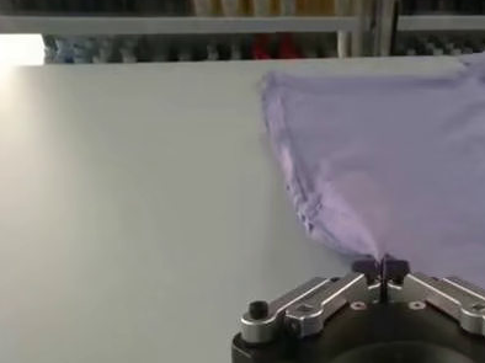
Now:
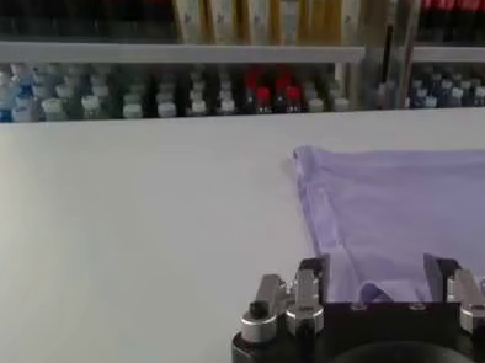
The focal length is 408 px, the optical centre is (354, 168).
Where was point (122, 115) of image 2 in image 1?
hidden
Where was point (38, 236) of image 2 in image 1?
[83, 126]
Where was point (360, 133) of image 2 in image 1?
[321, 72]
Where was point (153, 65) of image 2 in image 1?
[172, 37]
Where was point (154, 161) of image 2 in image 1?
[162, 88]
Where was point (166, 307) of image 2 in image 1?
[163, 161]
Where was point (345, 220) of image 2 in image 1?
[293, 122]
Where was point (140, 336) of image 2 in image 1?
[146, 173]
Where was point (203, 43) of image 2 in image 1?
[214, 16]
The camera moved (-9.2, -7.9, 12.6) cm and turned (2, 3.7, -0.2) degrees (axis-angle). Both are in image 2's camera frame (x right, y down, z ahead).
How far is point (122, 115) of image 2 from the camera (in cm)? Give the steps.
In image 1: hidden, so can't triangulate
Depth ≈ 96.9 cm
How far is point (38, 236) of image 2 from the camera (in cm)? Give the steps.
In image 1: (83, 126)
Lens distortion: small
Corrected for the turn = (83, 126) rotated by (-2, -3.7, 0.2) degrees = (44, 138)
Shift in y = 138 - 236 = -98 px
Pixels from centre = 138 - 168 = -30 px
Depth = (focal length * move down - pixels from centre * move ahead) / shift = (408 * (-7.9) - (-30) * 12.6) / (-98) = (-3223.2 - (-378)) / (-98) = -2845.2 / (-98) = 29.0 cm
